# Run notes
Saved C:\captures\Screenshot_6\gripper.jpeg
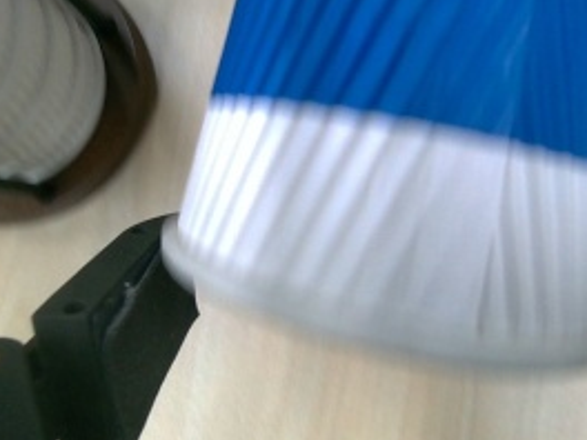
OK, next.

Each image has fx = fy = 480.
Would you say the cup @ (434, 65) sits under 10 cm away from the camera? yes
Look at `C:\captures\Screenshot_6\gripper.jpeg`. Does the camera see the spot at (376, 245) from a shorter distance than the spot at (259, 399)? yes
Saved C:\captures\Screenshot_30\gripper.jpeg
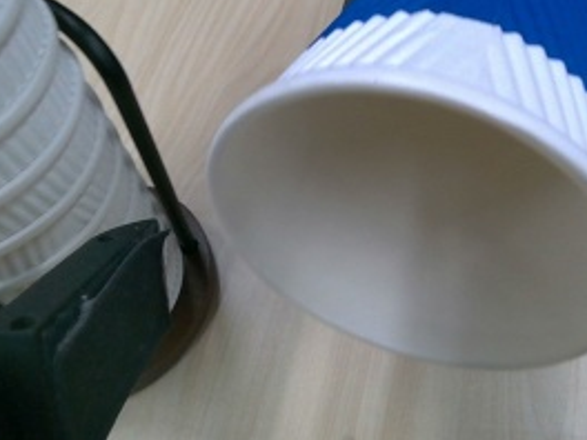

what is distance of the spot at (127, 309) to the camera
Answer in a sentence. The spot at (127, 309) appears at a camera distance of 8.0 cm.
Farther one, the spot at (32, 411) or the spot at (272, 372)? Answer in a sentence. Seen from the camera, of the spot at (32, 411) and the spot at (272, 372) the further one is the spot at (272, 372).
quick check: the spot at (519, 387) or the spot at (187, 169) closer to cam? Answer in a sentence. Between the spot at (519, 387) and the spot at (187, 169), the lens is nearest to the spot at (519, 387).
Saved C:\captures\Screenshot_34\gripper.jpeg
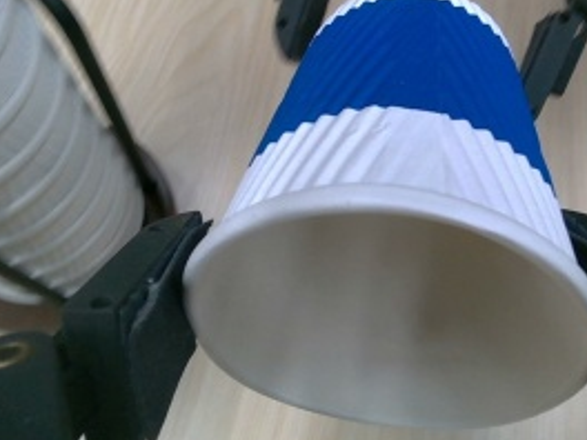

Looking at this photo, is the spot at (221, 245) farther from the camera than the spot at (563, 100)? no
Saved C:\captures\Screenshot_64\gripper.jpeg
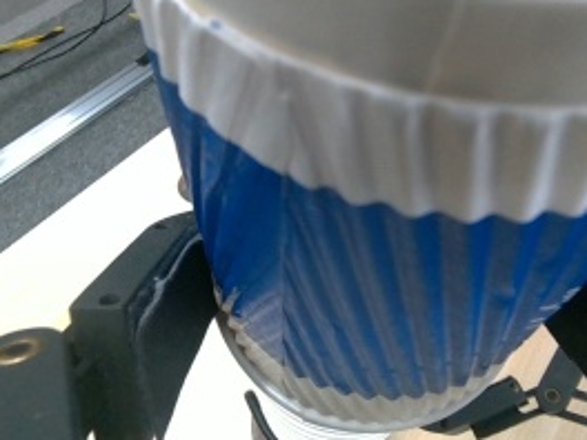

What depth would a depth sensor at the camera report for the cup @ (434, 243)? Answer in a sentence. The cup @ (434, 243) appears at a camera distance of 4.9 cm.
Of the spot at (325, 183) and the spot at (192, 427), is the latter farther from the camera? yes
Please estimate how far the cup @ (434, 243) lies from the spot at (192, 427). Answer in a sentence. From the cup @ (434, 243) to the spot at (192, 427) it is 39.6 cm.
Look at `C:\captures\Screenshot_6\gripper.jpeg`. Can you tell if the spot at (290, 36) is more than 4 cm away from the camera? yes
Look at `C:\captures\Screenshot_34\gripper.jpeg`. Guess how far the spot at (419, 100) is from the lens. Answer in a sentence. The spot at (419, 100) is at a depth of 7.0 cm.
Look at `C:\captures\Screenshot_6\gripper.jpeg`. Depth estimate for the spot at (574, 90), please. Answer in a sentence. Along the camera's viewing axis, the spot at (574, 90) is 6.0 cm out.
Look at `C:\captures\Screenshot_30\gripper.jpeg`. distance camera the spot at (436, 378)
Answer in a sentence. The spot at (436, 378) sits 20.3 cm from the camera.
